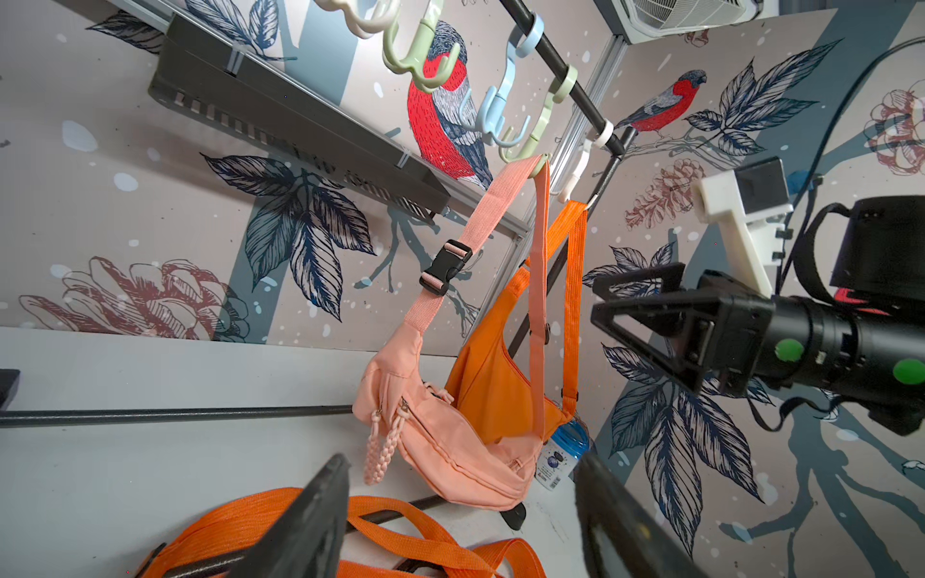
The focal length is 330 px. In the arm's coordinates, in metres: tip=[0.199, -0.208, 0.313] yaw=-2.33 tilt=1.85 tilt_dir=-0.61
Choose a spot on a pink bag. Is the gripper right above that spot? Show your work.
Pink bag: pixel (450, 450)
Going straight down, the gripper lands: below the image
Offset right in the image ≈ 0.069 m
Offset up in the image ≈ 0.273 m
Image right, in the arm's axes = (cos(yaw), sin(yaw)) = (cos(-2.33), sin(-2.33)) = (-0.688, -0.725)
Image up, in the arm's axes = (-sin(yaw), cos(yaw)) = (0.725, -0.688)
Move = offset right · image right + offset up · image up = 0.069 · (-0.688, -0.725) + 0.273 · (0.725, -0.688) = (0.150, -0.238) m
New position = tip + move = (0.199, -0.208) + (0.150, -0.238) = (0.349, -0.446) m
Length of the move = √(0.150² + (-0.238)²) = 0.281 m
Lined up (within 0.02 m)? 0.281 ≥ 0.02, so no
